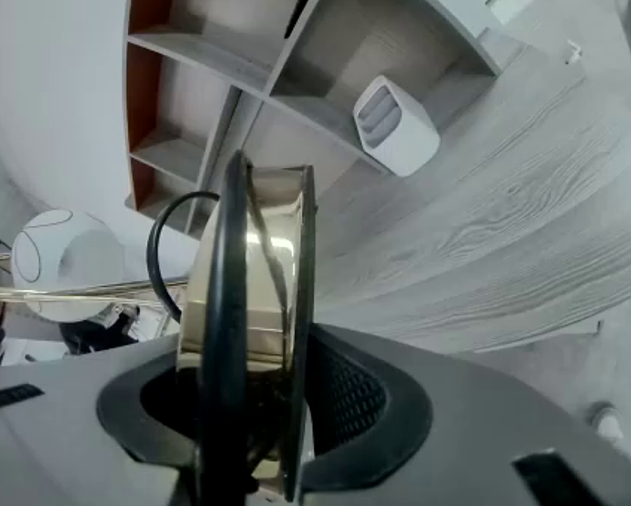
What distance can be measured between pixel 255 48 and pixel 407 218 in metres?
0.433

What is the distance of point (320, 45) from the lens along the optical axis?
1.047 feet

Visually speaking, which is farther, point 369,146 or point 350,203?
point 350,203

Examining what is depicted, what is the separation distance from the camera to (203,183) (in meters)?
0.531

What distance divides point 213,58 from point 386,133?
32.6 cm

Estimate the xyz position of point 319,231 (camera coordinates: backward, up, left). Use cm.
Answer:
(-62.3, 5.9, -1.1)

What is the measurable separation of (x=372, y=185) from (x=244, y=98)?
1.166 feet

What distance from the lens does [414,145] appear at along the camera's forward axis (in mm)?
311

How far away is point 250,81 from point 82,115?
0.733m

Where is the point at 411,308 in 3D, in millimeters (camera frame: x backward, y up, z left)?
(-281, -71, -120)

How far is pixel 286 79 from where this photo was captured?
0.367 m

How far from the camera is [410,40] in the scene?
11.70 inches

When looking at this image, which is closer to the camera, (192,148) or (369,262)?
(369,262)

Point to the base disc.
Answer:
(262, 264)

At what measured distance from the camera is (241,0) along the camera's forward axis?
23.9cm

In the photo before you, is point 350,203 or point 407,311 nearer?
point 407,311

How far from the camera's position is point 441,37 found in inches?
11.14

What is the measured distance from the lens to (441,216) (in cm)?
28.4
